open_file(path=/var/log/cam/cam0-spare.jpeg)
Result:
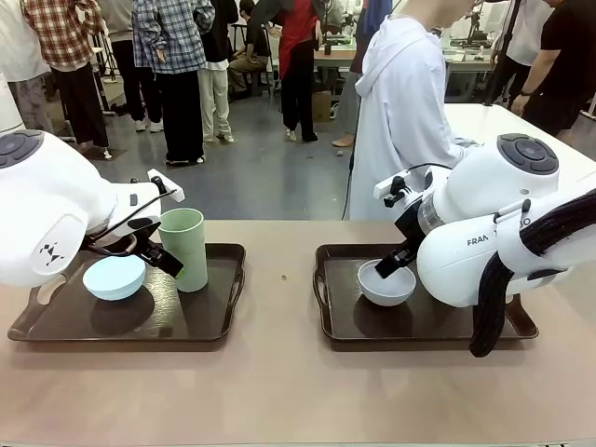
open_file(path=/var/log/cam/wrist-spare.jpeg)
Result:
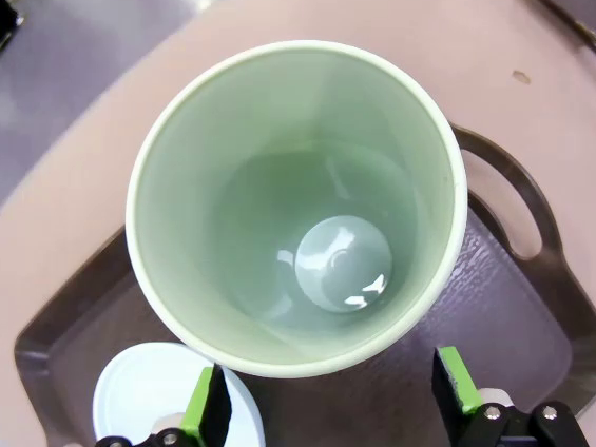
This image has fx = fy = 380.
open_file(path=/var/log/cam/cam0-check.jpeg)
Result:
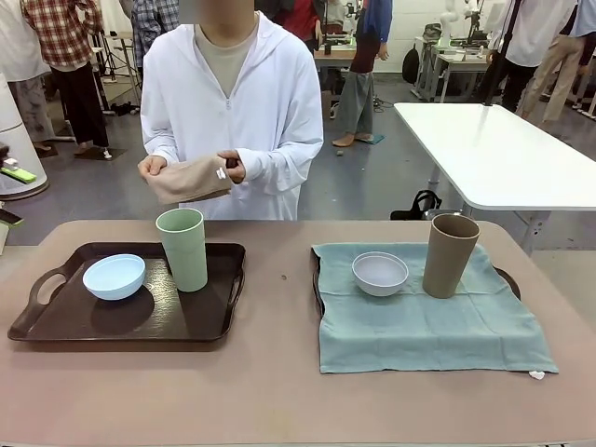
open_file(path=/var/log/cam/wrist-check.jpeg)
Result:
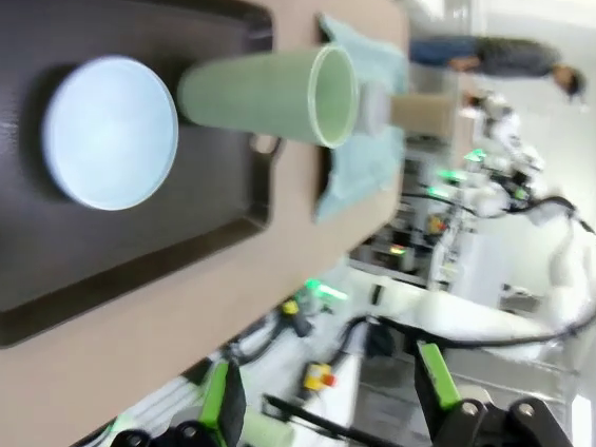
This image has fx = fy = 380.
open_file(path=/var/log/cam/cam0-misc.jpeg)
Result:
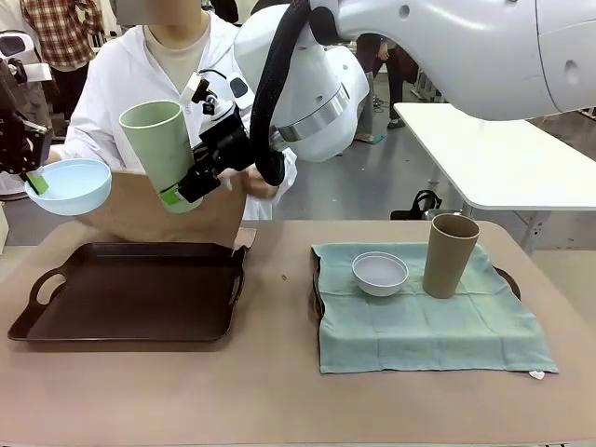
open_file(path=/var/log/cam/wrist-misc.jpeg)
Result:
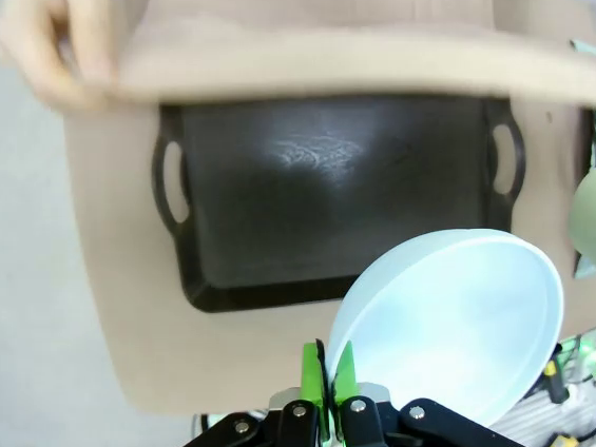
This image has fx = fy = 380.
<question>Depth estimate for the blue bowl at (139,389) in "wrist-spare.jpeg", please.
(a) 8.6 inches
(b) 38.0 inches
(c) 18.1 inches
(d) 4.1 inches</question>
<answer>a</answer>
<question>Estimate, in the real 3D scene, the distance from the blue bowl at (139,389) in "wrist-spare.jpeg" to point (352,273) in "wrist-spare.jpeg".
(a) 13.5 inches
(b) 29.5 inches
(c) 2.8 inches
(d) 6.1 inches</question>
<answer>d</answer>
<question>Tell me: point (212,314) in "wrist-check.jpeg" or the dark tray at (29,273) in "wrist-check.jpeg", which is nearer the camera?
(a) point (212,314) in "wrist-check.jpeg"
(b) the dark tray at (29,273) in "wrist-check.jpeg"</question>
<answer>b</answer>
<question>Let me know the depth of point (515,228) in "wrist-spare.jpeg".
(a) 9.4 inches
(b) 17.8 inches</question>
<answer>a</answer>
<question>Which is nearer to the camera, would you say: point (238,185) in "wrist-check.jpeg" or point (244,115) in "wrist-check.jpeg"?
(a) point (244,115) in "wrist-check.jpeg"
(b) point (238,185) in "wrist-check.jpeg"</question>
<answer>a</answer>
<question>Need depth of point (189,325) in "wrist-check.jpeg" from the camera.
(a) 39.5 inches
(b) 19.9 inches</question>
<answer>b</answer>
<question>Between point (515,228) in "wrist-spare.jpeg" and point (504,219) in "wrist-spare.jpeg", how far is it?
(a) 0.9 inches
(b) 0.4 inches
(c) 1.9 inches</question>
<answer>b</answer>
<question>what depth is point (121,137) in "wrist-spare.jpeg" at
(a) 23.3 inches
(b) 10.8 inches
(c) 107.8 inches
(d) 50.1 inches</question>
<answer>b</answer>
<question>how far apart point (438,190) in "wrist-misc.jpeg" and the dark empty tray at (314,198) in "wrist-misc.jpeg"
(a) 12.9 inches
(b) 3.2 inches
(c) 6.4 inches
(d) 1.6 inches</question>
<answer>c</answer>
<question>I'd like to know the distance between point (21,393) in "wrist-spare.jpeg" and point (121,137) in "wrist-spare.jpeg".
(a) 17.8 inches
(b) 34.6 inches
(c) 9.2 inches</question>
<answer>c</answer>
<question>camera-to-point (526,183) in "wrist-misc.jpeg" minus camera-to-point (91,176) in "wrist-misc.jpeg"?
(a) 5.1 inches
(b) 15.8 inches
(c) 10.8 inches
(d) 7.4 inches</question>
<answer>a</answer>
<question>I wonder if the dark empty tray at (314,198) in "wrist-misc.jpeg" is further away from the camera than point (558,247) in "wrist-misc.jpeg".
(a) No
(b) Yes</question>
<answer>a</answer>
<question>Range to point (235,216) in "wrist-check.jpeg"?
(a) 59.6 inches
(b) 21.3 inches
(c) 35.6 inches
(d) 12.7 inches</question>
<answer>b</answer>
